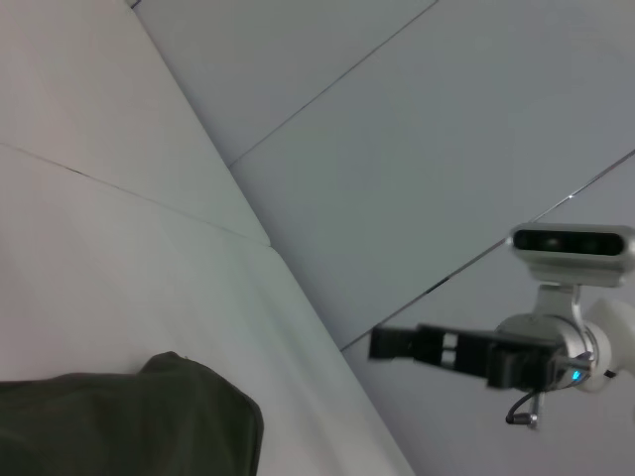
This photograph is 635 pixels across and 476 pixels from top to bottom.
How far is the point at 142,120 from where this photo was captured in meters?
0.83

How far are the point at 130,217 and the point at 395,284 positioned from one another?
19.02 inches

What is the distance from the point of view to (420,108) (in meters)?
0.99

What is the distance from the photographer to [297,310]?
0.89m

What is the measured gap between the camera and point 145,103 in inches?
35.03

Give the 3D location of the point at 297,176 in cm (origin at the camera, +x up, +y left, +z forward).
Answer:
(11.4, 2.4, 104.4)

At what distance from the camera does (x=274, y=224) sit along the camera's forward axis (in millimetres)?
1046

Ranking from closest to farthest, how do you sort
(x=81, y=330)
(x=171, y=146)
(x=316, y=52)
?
1. (x=81, y=330)
2. (x=171, y=146)
3. (x=316, y=52)

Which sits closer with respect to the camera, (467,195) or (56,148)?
(56,148)

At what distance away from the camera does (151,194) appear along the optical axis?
0.69m

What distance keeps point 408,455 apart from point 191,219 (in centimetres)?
48.3

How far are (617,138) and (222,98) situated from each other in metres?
0.66

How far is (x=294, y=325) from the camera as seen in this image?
0.83m

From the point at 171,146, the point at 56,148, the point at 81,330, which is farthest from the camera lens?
the point at 171,146

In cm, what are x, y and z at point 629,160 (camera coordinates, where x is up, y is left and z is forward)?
(11.7, -45.5, 87.2)

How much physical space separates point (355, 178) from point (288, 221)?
13.8 cm

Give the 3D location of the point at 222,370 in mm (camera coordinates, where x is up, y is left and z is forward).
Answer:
(-120, 82, 566)

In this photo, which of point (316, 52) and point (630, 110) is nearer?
point (630, 110)

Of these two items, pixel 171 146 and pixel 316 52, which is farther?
pixel 316 52

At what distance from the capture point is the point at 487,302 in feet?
2.98

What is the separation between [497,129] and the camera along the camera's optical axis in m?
0.94

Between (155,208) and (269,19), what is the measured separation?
0.56m

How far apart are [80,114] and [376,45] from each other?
54.8cm
